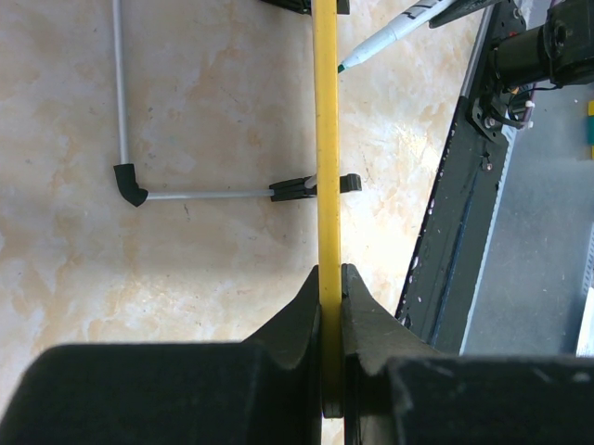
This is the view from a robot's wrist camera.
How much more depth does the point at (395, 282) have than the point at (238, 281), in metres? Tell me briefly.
Just about 0.099 metres.

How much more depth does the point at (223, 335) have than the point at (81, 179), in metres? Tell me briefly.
Just about 0.051 metres.

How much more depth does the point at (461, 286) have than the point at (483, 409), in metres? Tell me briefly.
Just about 0.420 metres.

